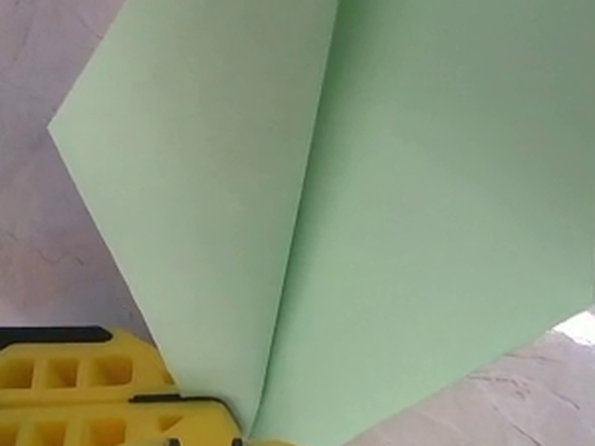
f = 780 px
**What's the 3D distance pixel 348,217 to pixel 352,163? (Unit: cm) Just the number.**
1.1

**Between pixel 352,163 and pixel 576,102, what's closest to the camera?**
pixel 576,102

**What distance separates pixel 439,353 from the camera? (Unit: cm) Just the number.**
14.6

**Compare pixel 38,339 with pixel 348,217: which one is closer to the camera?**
pixel 348,217

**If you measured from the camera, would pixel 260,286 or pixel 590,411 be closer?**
pixel 590,411

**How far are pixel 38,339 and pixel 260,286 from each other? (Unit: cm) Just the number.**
6.9

